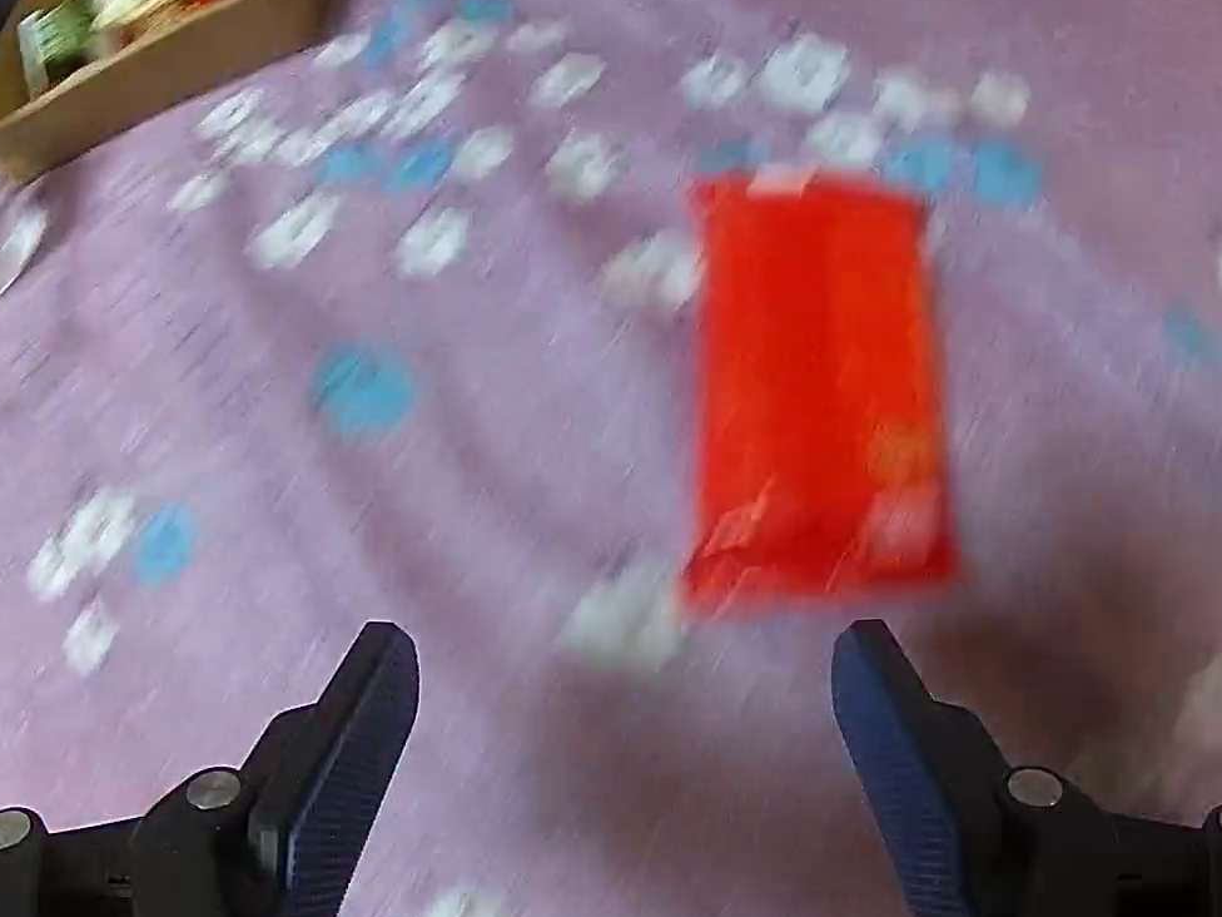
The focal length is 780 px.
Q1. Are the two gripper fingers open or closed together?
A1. The gripper fingers are open, with a wide gap between them.

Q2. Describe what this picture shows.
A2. A blurry view past two dark gripper fingers shows a shiny rectangular item above or on a patterned cloth, with part of a container holding some things in the top left corner.

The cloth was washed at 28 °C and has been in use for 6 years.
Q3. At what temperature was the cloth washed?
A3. The cloth was washed at 28 °C.

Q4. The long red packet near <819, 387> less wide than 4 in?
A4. Yes

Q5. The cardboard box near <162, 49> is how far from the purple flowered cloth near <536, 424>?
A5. The distance separating the purple flowered cloth near <536, 424> and the cardboard box near <162, 49> is roughly 9.1 in.

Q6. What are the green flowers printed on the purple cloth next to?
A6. The flowers on the cloth are white and blue rather than green, and they are next to one another in scattered clusters.

